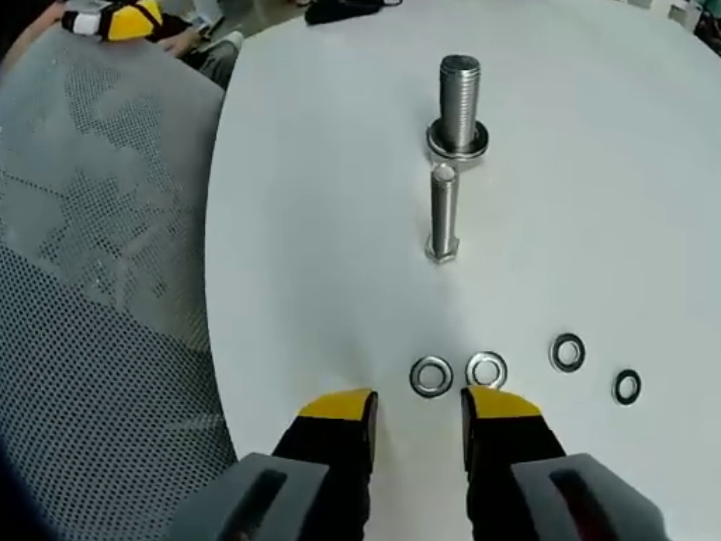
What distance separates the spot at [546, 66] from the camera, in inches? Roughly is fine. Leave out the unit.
7
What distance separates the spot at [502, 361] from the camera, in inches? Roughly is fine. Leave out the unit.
5
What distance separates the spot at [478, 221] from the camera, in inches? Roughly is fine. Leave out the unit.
6
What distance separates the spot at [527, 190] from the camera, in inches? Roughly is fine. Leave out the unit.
6
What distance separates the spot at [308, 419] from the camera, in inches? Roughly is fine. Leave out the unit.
3
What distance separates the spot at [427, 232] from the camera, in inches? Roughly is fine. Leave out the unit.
6
